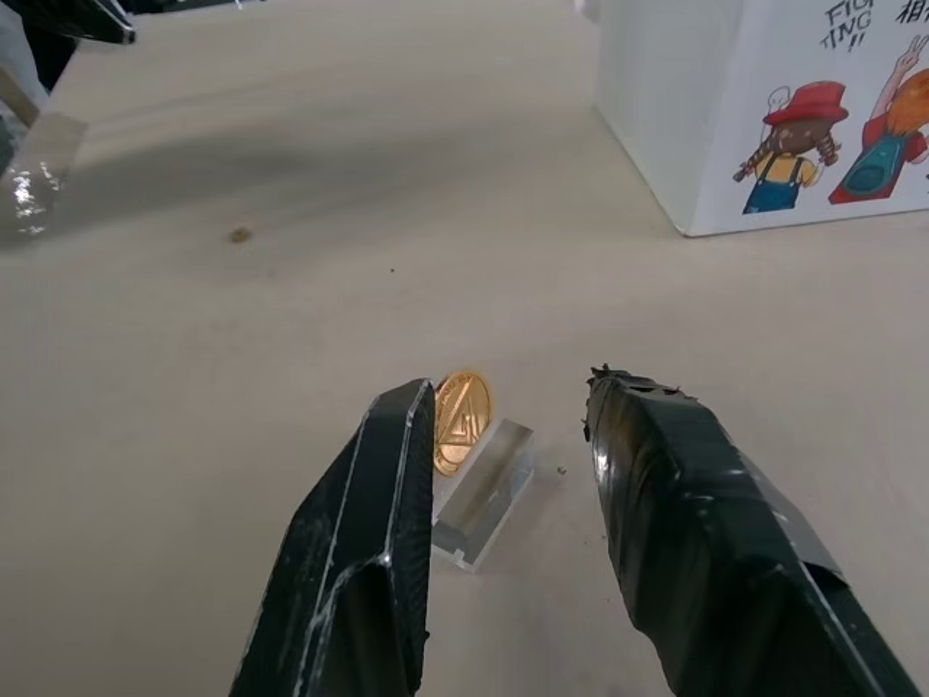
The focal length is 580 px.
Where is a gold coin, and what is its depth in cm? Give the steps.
Location: (462, 395)
Endpoints: (462, 464), (465, 372)
Size in pixels = √((465 - 462)² + (464 - 372)²) = 92 px
Real size ≈ 2.1 cm
Depth = focal length · real size / size in pixels = 580 · 2.1 / 92 = 13.2 cm
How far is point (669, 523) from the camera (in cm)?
6.6
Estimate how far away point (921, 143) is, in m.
0.19
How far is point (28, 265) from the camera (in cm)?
23.1
